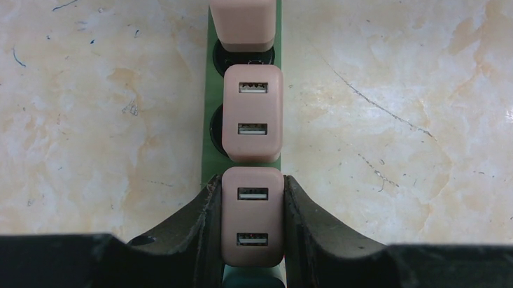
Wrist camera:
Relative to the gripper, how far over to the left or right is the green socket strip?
left: 20mm

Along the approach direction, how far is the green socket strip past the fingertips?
~19mm

